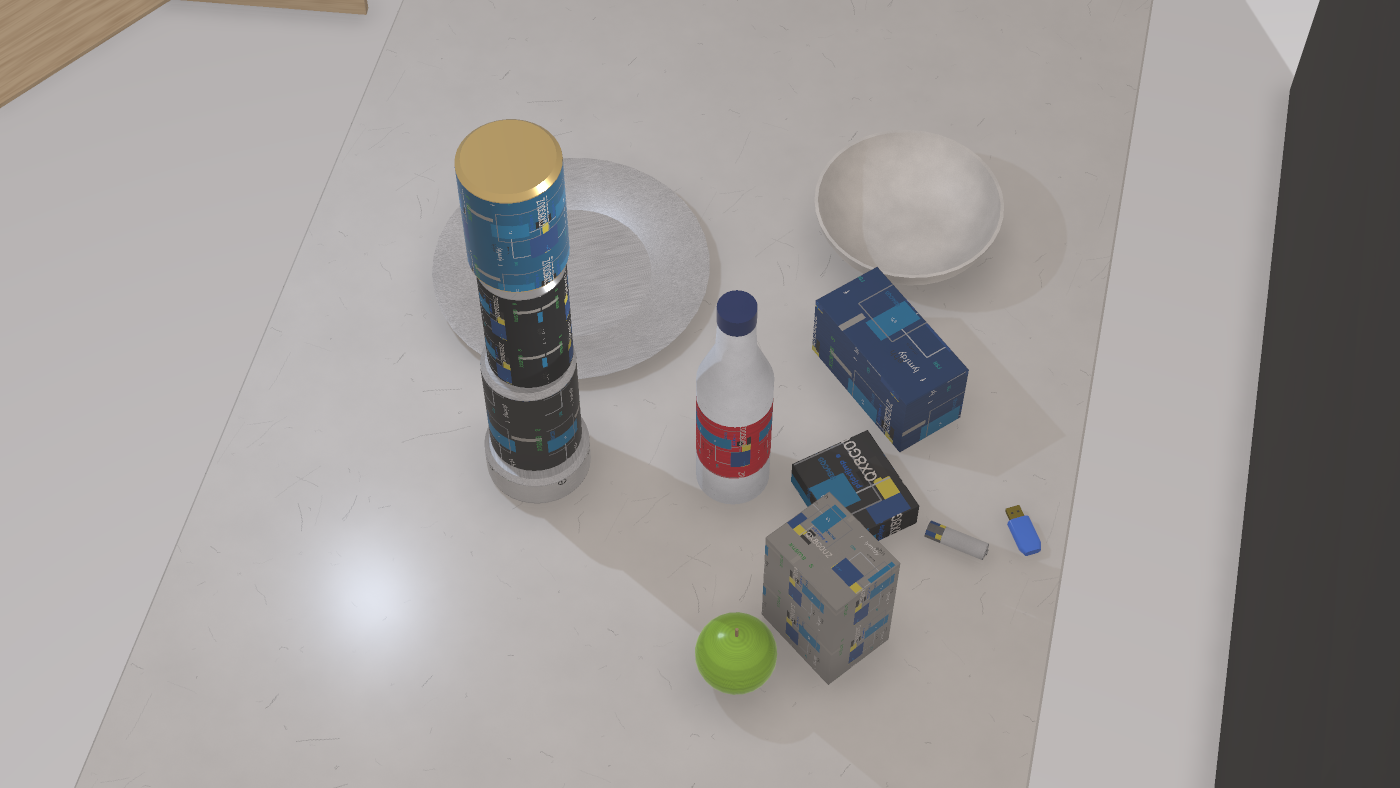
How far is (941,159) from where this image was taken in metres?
1.955

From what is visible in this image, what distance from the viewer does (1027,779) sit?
1659mm

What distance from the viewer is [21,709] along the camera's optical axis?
8.409ft

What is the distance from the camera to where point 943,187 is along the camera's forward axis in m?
1.958

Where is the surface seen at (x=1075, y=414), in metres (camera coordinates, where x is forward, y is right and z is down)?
(1.841, 0.313, 0.017)

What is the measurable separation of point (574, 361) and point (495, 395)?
66mm

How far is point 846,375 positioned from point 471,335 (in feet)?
1.044

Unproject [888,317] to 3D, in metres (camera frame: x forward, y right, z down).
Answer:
(1.808, 0.154, -0.063)

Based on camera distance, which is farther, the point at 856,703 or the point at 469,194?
the point at 856,703

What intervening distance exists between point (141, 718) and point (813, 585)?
52.5cm

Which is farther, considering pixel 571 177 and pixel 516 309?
pixel 571 177

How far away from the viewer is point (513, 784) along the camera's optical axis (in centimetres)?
165.5

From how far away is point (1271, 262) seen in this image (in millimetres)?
2924

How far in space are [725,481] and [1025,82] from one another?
535 mm

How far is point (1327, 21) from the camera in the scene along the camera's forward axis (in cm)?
282.3

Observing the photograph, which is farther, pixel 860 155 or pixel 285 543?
pixel 860 155

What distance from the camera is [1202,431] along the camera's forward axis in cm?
278.0
